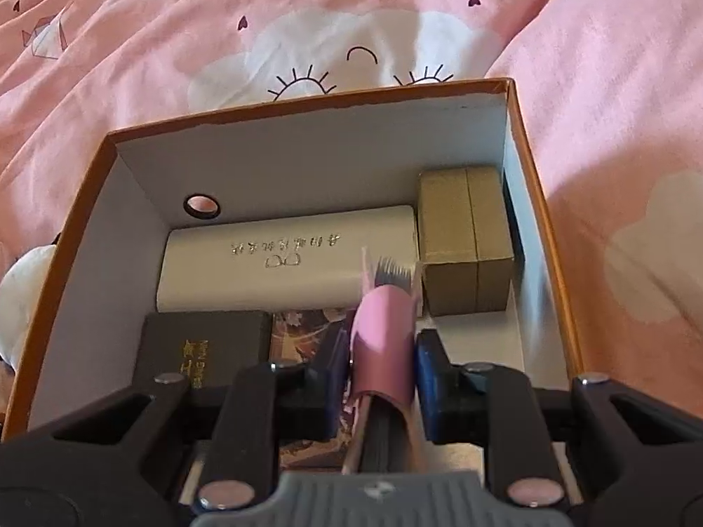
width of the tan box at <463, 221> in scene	4.4 cm
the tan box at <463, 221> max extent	7.7 cm
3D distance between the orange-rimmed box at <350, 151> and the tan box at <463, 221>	6.8 cm
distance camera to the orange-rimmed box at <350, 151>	27.2 cm
